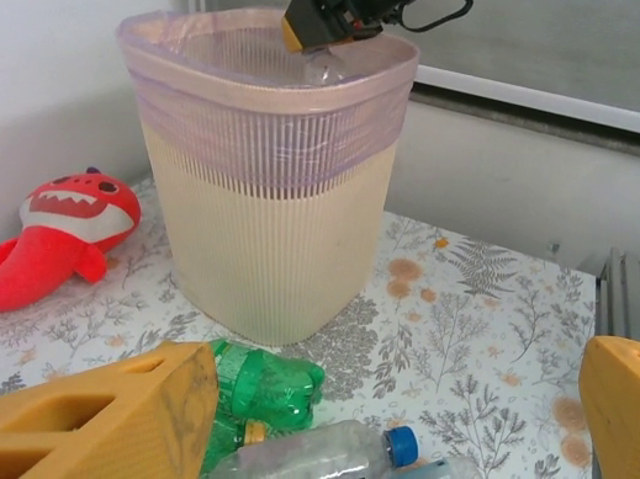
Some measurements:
**How much more must the gripper move forward for its fingers to be level with the green bottle located at (253, 393)?**
~0.234 metres

**What's the horizontal offset of the green bottle located at (253, 393) from the tool tip in this view?**
Left: 0.123 metres

**End effector frame, image vertical: up or down toward the green bottle located at (253, 393)?**
Down

